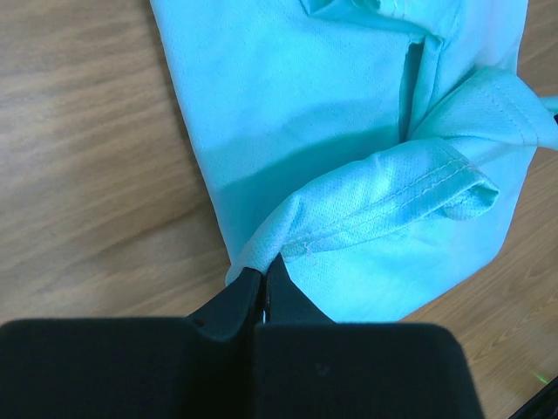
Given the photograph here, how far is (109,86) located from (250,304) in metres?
0.110

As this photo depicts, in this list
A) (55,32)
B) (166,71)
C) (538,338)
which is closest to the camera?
(55,32)

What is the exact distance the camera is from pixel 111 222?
0.156m

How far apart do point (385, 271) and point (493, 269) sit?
183 mm

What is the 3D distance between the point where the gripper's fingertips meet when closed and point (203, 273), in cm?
5.4

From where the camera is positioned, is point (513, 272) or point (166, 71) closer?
point (166, 71)

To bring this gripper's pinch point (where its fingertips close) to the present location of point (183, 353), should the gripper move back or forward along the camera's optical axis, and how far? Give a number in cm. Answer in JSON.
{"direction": "back", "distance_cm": 11.4}

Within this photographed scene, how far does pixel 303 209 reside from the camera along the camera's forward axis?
0.488ft

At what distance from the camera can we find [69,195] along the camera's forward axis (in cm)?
14.5

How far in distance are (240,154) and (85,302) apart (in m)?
0.103

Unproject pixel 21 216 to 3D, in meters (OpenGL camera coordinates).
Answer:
(-0.108, -0.001, -0.140)

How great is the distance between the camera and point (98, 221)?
15.4 cm

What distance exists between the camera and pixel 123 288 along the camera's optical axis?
0.169m

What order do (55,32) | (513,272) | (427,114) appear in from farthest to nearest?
(513,272) → (427,114) → (55,32)

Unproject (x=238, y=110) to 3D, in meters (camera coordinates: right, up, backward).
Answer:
(-0.020, 0.048, -0.160)

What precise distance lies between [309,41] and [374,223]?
3.65 inches

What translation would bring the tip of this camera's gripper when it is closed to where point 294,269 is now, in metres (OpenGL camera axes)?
(0.013, -0.008, -0.017)

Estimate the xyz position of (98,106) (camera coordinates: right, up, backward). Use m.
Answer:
(-0.075, 0.044, -0.139)

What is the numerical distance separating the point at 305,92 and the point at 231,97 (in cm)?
3.9

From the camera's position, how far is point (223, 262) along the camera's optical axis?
19.0cm

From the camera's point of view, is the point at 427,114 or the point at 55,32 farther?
the point at 427,114

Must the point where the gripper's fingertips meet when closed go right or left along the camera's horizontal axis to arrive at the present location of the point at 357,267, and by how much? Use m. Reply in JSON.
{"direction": "right", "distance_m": 0.049}

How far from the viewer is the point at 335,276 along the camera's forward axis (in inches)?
7.41

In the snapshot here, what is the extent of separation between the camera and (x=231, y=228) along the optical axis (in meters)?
0.173

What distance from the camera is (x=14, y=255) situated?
0.143 m

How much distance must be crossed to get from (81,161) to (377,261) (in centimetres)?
15.9
